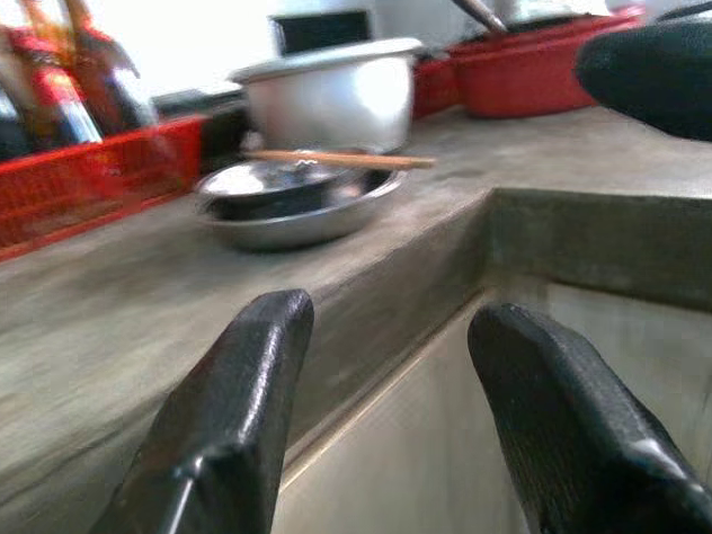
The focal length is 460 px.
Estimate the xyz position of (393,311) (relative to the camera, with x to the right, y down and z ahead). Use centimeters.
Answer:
(2.5, 3.0, 30.5)

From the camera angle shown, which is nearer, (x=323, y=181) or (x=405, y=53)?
(x=323, y=181)

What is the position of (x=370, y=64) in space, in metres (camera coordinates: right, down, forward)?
(0.015, -0.216, 0.485)

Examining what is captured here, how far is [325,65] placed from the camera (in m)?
0.469

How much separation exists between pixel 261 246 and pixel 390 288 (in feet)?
0.307

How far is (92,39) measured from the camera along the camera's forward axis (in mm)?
477

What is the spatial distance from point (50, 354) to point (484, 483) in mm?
415

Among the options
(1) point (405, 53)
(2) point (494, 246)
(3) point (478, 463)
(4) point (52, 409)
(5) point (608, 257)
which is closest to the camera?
(4) point (52, 409)

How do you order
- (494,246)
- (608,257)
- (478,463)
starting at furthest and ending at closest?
1. (478,463)
2. (494,246)
3. (608,257)

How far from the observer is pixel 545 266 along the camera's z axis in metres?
0.367

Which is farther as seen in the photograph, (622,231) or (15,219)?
(15,219)

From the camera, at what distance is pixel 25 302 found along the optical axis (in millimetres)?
323

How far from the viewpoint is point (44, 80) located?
1.485 feet

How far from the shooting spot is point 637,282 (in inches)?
12.67

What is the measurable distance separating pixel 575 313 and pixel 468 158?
191mm

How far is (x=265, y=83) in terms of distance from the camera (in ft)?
1.628

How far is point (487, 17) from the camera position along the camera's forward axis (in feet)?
1.694

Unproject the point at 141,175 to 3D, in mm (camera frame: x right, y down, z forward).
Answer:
(-238, -102, 505)

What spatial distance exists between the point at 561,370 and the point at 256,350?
47mm

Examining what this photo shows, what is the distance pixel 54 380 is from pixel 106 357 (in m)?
0.023

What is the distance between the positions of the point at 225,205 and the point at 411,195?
0.516ft

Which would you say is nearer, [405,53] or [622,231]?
[622,231]

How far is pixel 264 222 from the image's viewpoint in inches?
11.42
